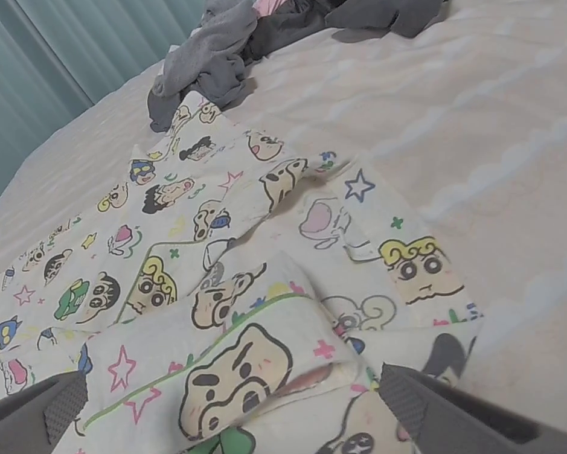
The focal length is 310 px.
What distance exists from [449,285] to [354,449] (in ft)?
0.280

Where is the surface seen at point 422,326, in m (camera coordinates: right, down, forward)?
(0.064, 0.044, 0.135)

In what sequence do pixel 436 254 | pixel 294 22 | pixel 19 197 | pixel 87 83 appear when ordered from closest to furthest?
pixel 436 254
pixel 294 22
pixel 19 197
pixel 87 83

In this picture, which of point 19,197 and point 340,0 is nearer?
point 340,0

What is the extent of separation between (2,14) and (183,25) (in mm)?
863

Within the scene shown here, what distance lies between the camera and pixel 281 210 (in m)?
0.226

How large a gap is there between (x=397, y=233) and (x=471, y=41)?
0.269 m

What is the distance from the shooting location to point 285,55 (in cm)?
47.5

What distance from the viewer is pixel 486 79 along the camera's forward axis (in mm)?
240

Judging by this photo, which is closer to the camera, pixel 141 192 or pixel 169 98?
pixel 141 192

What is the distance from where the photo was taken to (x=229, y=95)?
1.301ft

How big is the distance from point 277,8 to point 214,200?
0.472 meters

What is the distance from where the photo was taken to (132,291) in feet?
0.662

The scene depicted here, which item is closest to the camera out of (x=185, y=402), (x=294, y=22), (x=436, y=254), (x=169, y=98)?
(x=185, y=402)

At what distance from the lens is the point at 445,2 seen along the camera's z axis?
14.70 inches

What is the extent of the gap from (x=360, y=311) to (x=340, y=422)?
6.4cm

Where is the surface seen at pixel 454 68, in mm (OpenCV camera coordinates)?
(170, -148, 268)

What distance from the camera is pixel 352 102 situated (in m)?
0.293

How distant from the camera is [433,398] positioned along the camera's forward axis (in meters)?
0.070

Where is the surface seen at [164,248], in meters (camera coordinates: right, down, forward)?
(-0.089, 0.017, 0.224)

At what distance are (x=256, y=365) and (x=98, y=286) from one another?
0.640 ft

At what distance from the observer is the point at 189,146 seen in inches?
14.12

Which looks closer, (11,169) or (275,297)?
(275,297)
